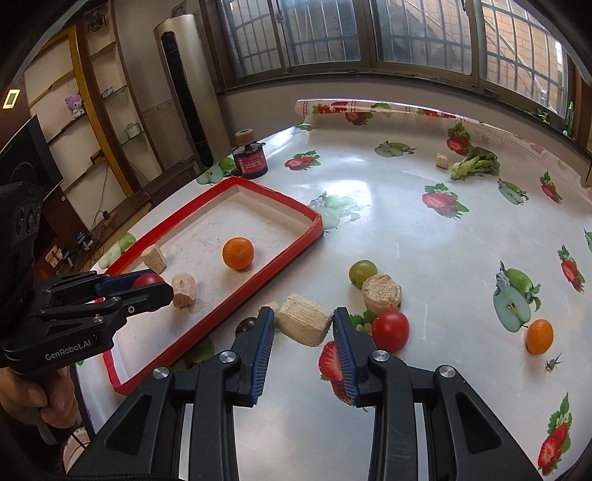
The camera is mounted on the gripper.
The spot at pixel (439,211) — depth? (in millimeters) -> 270 millimeters
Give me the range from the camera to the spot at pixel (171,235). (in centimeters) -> 32.0 centimeters
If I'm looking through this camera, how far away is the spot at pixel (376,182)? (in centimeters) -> 33.3 centimeters
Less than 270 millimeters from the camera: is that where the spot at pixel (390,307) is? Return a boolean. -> true
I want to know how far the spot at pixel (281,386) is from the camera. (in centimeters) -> 16.4 centimeters
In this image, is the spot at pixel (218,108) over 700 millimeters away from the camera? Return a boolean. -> true
